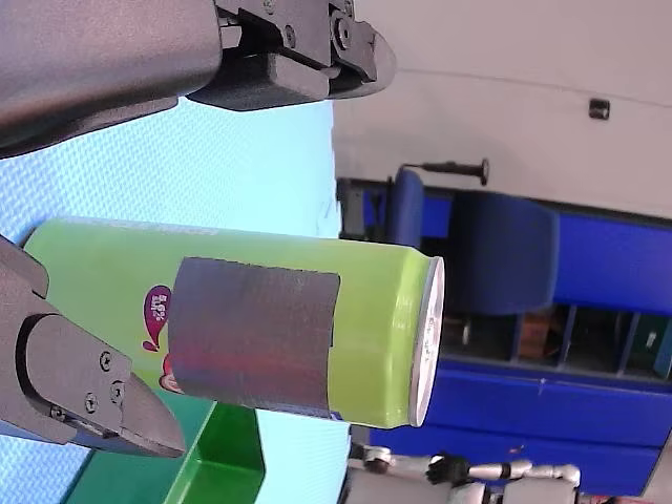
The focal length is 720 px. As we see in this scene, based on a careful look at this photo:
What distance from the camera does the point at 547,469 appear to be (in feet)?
7.365

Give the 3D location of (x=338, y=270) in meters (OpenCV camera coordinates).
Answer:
(0.015, -0.005, 0.207)

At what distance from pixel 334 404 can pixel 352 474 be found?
230.1cm

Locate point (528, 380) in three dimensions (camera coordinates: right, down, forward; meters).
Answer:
(1.025, 0.389, 2.828)

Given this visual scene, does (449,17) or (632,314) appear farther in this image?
(632,314)

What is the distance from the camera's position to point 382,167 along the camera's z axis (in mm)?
2595

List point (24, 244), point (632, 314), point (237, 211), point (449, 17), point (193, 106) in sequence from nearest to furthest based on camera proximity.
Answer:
point (24, 244), point (193, 106), point (237, 211), point (449, 17), point (632, 314)

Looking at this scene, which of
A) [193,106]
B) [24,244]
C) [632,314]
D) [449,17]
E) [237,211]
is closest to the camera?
[24,244]

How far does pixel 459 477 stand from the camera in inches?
89.97

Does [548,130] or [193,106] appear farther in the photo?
[548,130]

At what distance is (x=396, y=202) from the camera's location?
2075 millimetres

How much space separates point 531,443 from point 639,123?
1550 mm

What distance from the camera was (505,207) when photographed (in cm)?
229.4

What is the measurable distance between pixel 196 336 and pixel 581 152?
245.7 cm

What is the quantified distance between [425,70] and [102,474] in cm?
229.9

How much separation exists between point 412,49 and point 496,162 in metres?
0.515

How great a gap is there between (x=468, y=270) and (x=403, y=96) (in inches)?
26.28

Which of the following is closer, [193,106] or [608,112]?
[193,106]

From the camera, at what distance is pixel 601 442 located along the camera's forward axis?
2904 millimetres

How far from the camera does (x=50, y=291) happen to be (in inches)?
8.92

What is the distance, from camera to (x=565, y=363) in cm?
286.8

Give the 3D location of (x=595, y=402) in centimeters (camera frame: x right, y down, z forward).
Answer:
(135.8, 50.1, 279.5)

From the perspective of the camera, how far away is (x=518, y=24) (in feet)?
7.081
